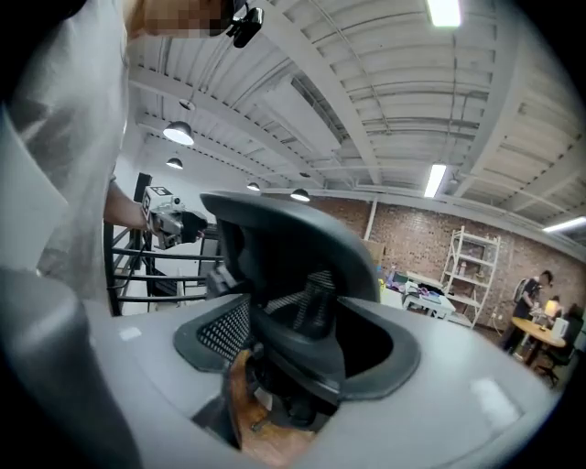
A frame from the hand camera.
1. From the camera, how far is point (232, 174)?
5731 mm
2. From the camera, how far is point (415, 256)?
2748 mm
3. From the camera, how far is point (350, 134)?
1776 mm
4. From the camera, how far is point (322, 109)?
1621 mm
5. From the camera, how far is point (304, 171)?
3546 mm
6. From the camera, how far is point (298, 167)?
3595 mm
